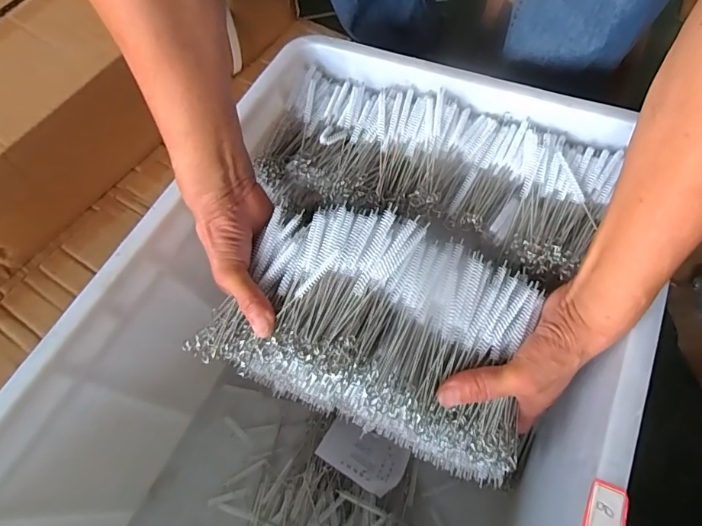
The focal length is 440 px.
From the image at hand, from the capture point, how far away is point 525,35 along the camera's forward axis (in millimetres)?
475

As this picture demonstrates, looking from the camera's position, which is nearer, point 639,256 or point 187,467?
point 639,256

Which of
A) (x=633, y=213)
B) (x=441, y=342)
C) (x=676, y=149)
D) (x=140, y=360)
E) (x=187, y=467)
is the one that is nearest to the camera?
(x=676, y=149)

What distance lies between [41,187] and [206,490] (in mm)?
375

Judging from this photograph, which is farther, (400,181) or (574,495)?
(400,181)

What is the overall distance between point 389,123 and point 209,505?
0.47 m

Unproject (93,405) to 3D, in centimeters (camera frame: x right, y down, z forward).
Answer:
(-22.3, 12.5, 40.4)

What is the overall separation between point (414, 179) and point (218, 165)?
0.587 ft

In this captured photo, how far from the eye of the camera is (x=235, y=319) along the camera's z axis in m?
0.39

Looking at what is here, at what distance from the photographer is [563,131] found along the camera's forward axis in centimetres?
41.2

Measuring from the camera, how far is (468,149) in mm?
418

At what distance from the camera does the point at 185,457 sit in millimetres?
543

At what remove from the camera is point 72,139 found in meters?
0.46

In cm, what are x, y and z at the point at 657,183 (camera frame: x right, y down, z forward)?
(17.6, -4.6, 23.4)

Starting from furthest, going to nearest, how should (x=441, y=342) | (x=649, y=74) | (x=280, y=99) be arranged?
1. (x=649, y=74)
2. (x=280, y=99)
3. (x=441, y=342)

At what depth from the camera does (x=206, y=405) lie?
561 millimetres

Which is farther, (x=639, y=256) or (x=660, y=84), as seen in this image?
(x=639, y=256)

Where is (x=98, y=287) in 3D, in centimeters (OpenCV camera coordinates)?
(-20.4, 2.0, 37.7)

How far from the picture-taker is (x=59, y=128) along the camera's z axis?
43.4 cm

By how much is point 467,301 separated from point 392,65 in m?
0.29

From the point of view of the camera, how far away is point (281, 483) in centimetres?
49.6

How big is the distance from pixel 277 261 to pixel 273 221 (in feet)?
0.12

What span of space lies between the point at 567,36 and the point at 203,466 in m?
0.64
